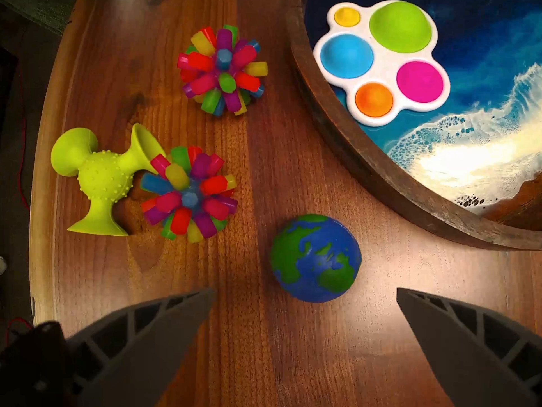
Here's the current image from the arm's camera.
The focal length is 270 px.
Hey, how wide's the globe ball @ (316,256) (inches)?
2.4 in
what depth is the globe ball @ (316,256) at
(Unit: inches)
6.8 in
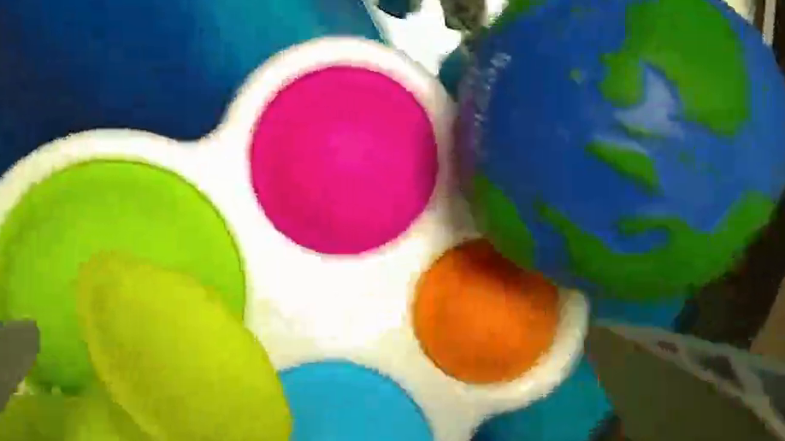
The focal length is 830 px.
what depth is the white pop board @ (344,160) at
(Unit: inches)
7.4 in
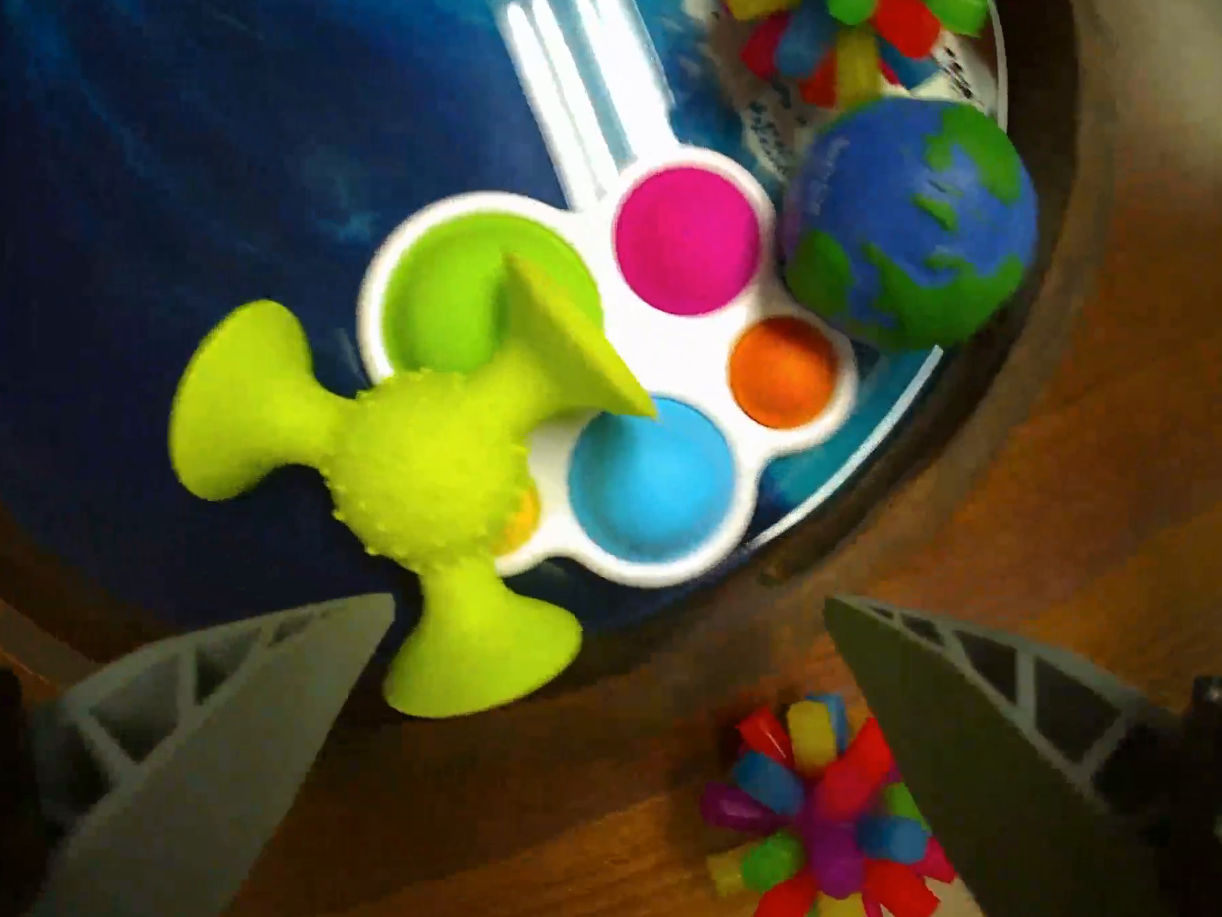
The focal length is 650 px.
what depth is the globe ball @ (910,222) at
(Unit: inches)
5.5 in
